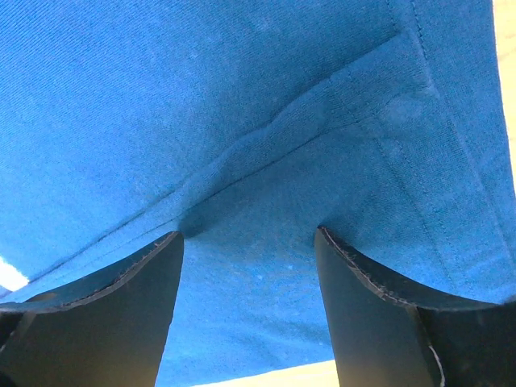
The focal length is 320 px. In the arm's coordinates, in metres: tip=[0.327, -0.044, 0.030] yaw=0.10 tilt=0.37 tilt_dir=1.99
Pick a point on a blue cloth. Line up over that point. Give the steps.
Blue cloth: at (240, 125)
Where the gripper would land: (250, 229)
Error right in the picture ≈ -0.002 m
Error up in the picture ≈ 0.051 m
Picture right, in the arm's axes = (cos(yaw), sin(yaw)) = (cos(0.10), sin(0.10)) = (0.995, 0.100)
Picture up, in the arm's axes = (-sin(yaw), cos(yaw)) = (-0.100, 0.995)
Move = error right · picture right + error up · picture up = -0.002 · (0.995, 0.100) + 0.051 · (-0.100, 0.995) = (-0.007, 0.051) m
Goal = tip + move = (0.327, -0.044) + (-0.007, 0.051) = (0.320, 0.007) m
Length of the move = √((-0.007)² + 0.051²) = 0.051 m
Lined up already (within 0.02 m)? 0.051 ≥ 0.02, so no
